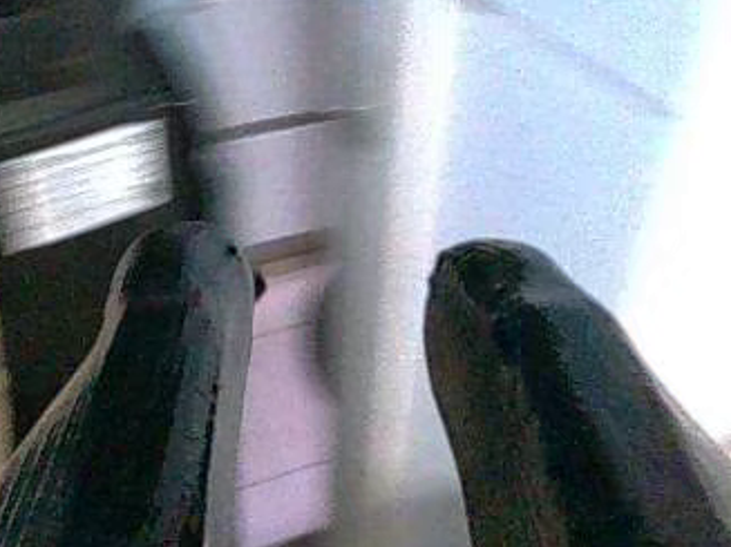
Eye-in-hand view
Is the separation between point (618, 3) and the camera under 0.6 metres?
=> yes
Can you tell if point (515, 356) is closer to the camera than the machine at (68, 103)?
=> yes
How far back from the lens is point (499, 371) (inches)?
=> Point (499, 371) sits about 3.1 inches away.
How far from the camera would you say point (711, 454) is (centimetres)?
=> I'd estimate 6.8 centimetres.
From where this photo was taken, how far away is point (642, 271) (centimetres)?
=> It's about 32.5 centimetres away.
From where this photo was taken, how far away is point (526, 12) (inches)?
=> About 13.2 inches from the camera.
